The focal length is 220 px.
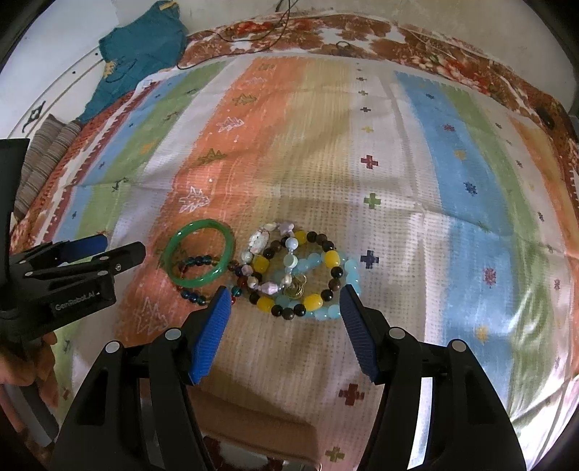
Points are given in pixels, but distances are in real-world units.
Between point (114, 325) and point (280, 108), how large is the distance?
13.81 inches

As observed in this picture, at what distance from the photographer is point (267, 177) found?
0.756ft

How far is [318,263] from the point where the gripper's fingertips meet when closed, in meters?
0.06

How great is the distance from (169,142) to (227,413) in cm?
34.6

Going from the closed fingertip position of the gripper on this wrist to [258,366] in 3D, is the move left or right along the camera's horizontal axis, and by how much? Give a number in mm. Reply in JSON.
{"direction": "left", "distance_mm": 25}

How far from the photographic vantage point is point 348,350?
154 mm

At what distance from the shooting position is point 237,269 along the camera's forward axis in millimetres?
193

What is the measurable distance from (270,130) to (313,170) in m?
0.09

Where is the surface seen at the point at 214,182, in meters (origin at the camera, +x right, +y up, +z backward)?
(-0.086, 0.062, -0.239)

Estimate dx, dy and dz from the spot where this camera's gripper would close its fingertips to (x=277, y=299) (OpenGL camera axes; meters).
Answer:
(-0.011, -0.014, -0.046)

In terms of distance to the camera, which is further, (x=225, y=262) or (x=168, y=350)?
(x=225, y=262)

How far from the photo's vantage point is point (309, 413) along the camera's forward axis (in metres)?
0.14

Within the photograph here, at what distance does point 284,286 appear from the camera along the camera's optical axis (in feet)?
0.57

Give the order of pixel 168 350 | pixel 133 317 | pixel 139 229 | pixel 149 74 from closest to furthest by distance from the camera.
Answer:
pixel 168 350
pixel 133 317
pixel 139 229
pixel 149 74

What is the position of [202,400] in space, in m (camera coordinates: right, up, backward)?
(-0.069, -0.130, -0.132)

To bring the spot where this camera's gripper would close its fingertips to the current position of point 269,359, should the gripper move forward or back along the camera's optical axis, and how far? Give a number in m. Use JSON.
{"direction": "forward", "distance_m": 0.029}

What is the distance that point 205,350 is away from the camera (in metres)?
0.07

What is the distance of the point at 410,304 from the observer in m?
0.16

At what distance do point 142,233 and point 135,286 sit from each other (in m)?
0.06

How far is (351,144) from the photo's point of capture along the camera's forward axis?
0.786ft

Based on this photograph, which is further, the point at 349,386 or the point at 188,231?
the point at 188,231

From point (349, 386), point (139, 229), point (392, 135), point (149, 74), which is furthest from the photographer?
point (149, 74)

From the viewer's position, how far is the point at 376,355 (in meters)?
0.07

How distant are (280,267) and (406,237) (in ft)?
0.39

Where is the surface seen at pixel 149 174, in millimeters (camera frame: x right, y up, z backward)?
(-192, 86, -256)

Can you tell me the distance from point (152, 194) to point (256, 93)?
23.4 centimetres

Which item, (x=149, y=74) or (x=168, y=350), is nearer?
(x=168, y=350)
